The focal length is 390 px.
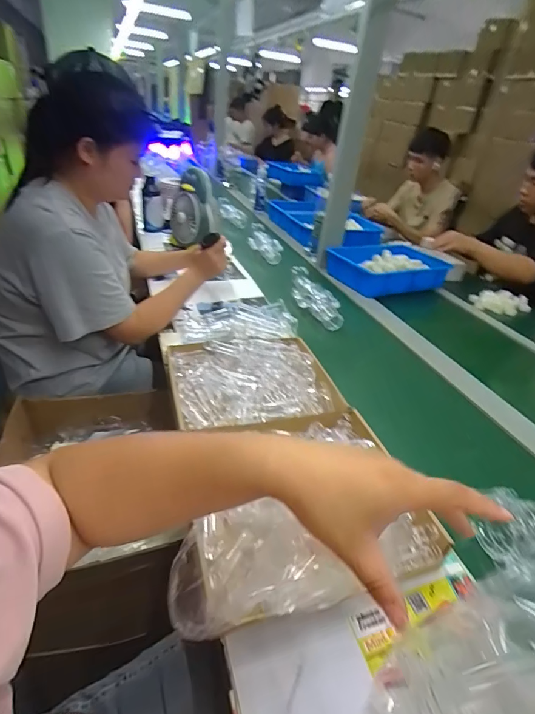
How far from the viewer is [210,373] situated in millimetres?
755

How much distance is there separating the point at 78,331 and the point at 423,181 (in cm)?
197.8

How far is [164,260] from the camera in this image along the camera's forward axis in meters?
1.225

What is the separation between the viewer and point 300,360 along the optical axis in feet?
2.720

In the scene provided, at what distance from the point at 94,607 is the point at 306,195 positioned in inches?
97.37

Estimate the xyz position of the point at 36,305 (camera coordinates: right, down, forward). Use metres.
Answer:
(-0.510, -0.113, 0.859)

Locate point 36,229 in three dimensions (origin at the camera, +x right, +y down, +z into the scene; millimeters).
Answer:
(-462, -255, 777)

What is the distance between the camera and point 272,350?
828mm

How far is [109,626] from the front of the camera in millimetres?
647

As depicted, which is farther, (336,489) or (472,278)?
(472,278)

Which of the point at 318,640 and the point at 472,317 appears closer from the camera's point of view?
the point at 318,640

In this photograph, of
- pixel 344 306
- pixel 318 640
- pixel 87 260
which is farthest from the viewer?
pixel 344 306

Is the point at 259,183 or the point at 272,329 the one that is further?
the point at 259,183

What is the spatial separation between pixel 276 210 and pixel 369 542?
6.428 ft

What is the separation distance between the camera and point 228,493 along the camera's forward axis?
279mm

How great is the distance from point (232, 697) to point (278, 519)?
18.2 centimetres

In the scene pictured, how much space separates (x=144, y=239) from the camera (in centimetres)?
170.2

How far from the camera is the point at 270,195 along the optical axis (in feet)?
7.575

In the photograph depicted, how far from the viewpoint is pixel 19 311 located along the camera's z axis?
86.5 centimetres

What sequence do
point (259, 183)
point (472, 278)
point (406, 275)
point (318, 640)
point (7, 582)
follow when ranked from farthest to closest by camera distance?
1. point (259, 183)
2. point (472, 278)
3. point (406, 275)
4. point (318, 640)
5. point (7, 582)

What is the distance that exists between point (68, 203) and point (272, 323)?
499 millimetres

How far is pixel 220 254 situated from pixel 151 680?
2.784 ft

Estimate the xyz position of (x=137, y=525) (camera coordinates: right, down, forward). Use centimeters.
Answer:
(-10.6, 13.8, 31.9)
